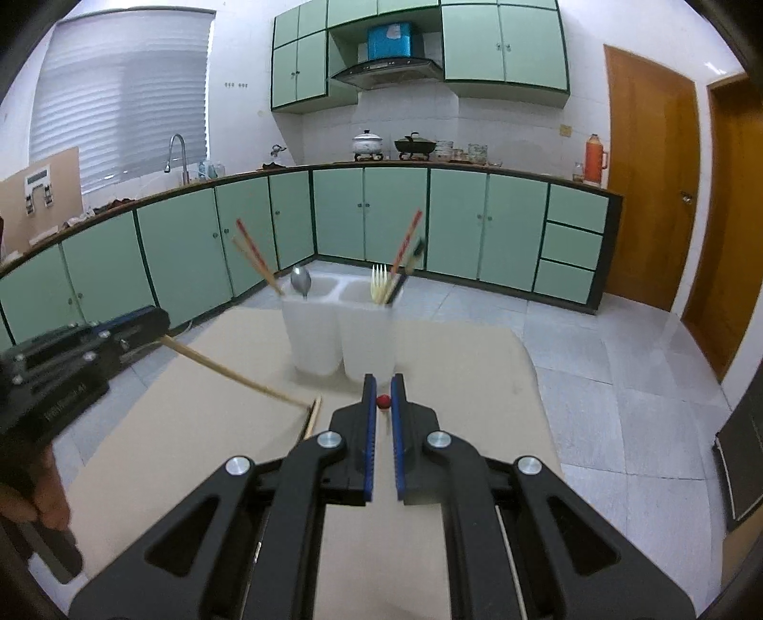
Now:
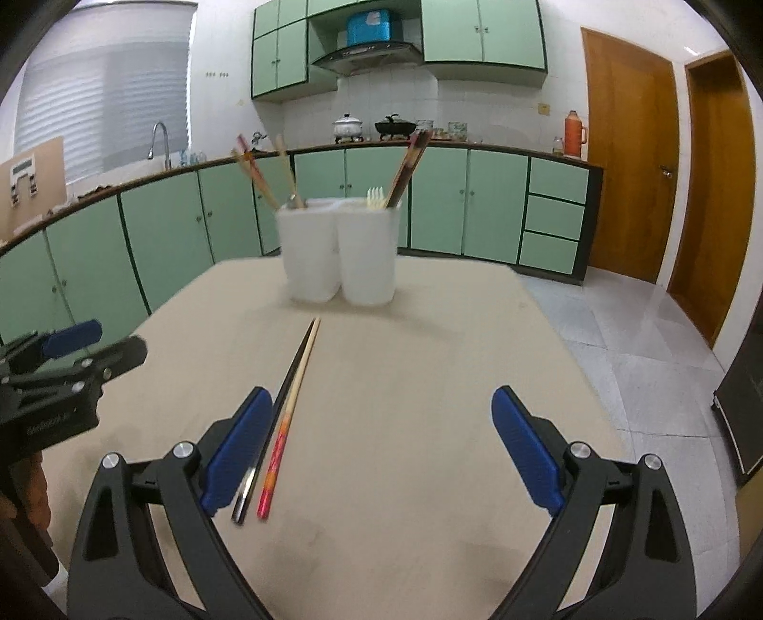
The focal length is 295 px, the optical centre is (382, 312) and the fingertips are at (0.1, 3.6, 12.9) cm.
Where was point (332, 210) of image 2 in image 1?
[334, 299]
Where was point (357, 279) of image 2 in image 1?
[357, 363]
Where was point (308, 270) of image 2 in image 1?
[311, 349]
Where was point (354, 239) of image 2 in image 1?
[354, 331]
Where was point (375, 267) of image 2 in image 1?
[374, 356]
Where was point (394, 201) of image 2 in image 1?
[393, 298]
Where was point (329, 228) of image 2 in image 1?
[330, 318]
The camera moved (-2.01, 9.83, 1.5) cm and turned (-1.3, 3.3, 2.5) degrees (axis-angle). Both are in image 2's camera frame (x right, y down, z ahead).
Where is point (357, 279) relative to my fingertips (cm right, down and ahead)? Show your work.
Same point in image 1: (357, 363)
Lens distortion: small
With the camera's turn undone = (357, 363) rotated by (1.3, -3.3, -2.5) degrees = (342, 358)
Shift in y = 358 - 279 = 79 px
Pixels from centre = 358 - 312 = 46 px
Depth = (focal length * move down - pixels from centre * move ahead) / shift = (295 * 9.83 - 46 * 1.5) / 79 = (2899.85 - 69) / 79 = 2830.85 / 79 = 35.8 cm
Right of the camera = (x - centre x) * depth / focal length = (357 - 382) * 35.8 / 295 = -3.0 cm
Down from the camera = (y - centre y) * depth / focal length = (279 - 312) * 35.8 / 295 = -4.0 cm
From the fingertips = (right, down, depth) - fingertips = (-3.0, -4.0, 35.8) - (0.1, 3.6, 12.9) = (-3.1, -7.6, 22.9) cm
Would closing now pinch that exact spot? no
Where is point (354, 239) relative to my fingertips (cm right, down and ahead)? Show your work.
Same point in image 1: (354, 331)
Lens distortion: small
With the camera's turn undone = (354, 331) rotated by (1.3, -3.3, -2.5) degrees = (338, 326)
Shift in y = 326 - 239 = 87 px
Pixels from centre = 326 - 312 = 14 px
Depth = (focal length * move down - pixels from centre * move ahead) / shift = (295 * 9.83 - 14 * 1.5) / 87 = (2899.85 - 21) / 87 = 2878.85 / 87 = 33.1 cm
Right of the camera: about -3.3 cm
Down from the camera: about -8.5 cm
From the fingertips = (right, down, depth) - fingertips = (-3.3, -8.5, 33.1) - (0.1, 3.6, 12.9) = (-3.4, -12.1, 20.2) cm
Would closing now pinch that exact spot? no
